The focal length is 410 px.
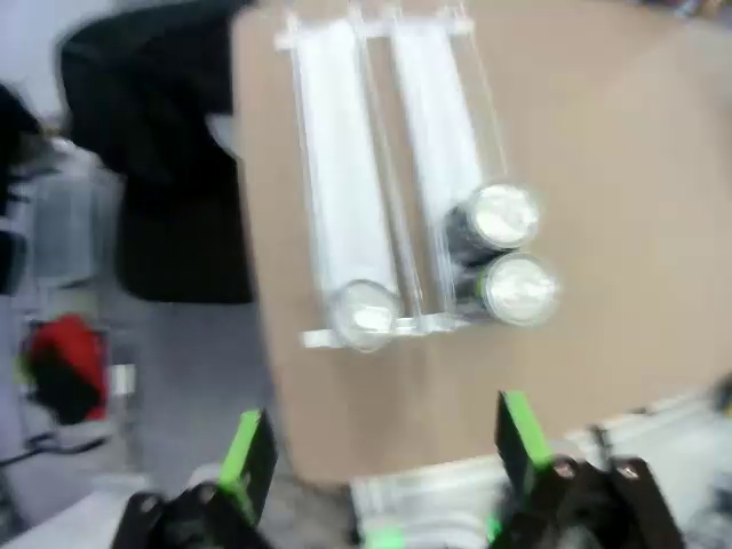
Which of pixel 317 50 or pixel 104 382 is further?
pixel 104 382

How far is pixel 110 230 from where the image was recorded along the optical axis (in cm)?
138.6

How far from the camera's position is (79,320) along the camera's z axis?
3.738ft

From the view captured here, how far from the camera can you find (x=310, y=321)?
0.44 meters

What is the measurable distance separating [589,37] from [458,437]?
56.7cm

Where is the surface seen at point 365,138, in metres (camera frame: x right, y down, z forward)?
(-0.001, -0.157, 0.443)

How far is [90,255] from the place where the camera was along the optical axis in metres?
1.23

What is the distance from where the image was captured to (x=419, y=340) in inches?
17.20

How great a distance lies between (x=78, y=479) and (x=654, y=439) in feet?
6.47

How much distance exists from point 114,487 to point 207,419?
56.6 centimetres

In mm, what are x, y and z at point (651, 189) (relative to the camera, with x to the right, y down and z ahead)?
(371, -119, 444)

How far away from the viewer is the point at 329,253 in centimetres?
43.4

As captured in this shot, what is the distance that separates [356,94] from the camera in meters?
0.45

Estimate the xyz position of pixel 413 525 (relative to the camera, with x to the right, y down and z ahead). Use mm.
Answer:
(68, 354, 528)

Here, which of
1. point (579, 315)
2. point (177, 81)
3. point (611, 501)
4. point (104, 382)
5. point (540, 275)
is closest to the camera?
point (611, 501)

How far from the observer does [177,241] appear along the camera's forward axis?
956 mm

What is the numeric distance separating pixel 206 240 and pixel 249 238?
579 mm

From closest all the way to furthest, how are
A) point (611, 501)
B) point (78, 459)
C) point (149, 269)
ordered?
point (611, 501) → point (149, 269) → point (78, 459)

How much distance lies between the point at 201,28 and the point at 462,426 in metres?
0.79

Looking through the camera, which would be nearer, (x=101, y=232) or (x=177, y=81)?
(x=177, y=81)

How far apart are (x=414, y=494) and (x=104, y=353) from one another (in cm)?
116.4

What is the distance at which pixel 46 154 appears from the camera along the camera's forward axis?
1.34 metres
